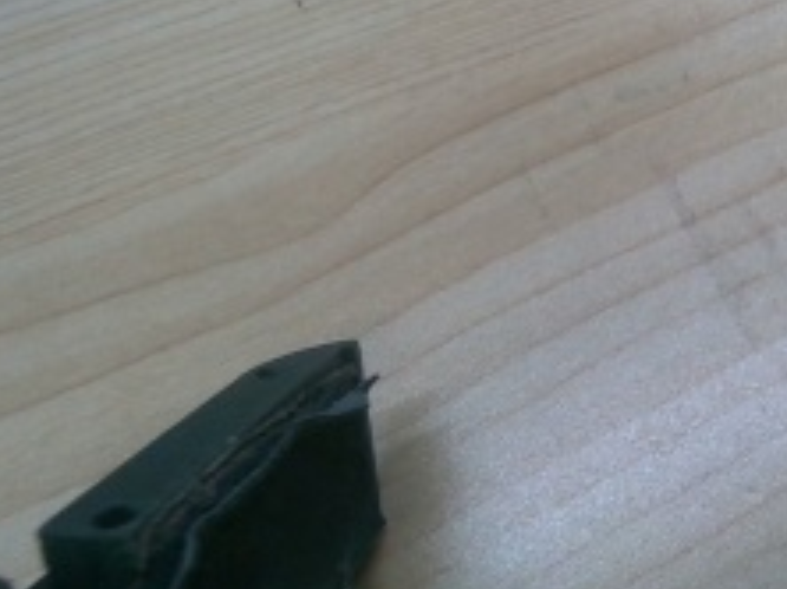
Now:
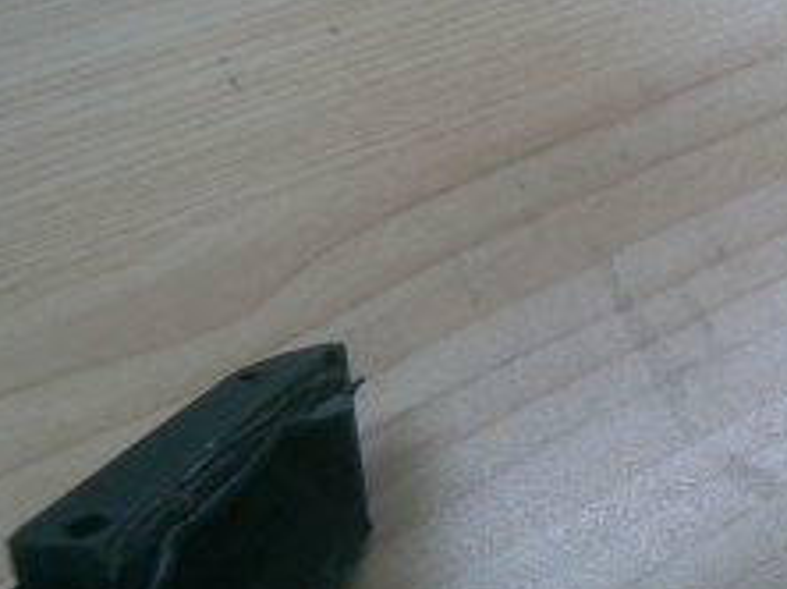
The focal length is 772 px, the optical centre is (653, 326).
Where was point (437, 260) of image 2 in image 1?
[507, 177]
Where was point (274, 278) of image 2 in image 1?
[351, 193]
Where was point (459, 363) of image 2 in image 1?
[532, 274]
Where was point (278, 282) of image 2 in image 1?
[354, 196]
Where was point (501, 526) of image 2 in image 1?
[578, 425]
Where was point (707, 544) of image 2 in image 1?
[772, 443]
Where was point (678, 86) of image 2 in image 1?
[737, 11]
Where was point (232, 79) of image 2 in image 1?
[298, 1]
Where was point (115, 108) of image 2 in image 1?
[186, 28]
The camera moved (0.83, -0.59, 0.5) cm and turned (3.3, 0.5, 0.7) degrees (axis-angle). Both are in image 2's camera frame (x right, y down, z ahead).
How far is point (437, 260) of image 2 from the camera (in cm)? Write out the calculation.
Same point in image 1: (507, 177)
Lens distortion: small
Corrected for the turn = (507, 177) rotated by (-3.3, -0.5, -0.7) degrees = (500, 224)
Shift in x = 500 − 437 = 63 px
Pixels from centre = 500 − 653 = -153 px
Depth = (focal length × move right − pixels from centre × move ahead) / shift = (772 × 0.83 − (-153) × 0.5) / 63 = (640.76 − (-76.5)) / 63 = 717.26 / 63 = 11.4 cm
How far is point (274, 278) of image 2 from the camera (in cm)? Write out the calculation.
Same point in image 1: (351, 193)
Lens distortion: small
Corrected for the turn = (351, 193) rotated by (-3.3, -0.5, -0.7) degrees = (344, 242)
Shift in x = 344 − 274 = 70 px
Pixels from centre = 344 − 653 = -309 px
Depth = (focal length × move right − pixels from centre × move ahead) / shift = (772 × 0.83 − (-309) × 0.5) / 70 = (640.76 − (-154.5)) / 70 = 795.26 / 70 = 11.4 cm
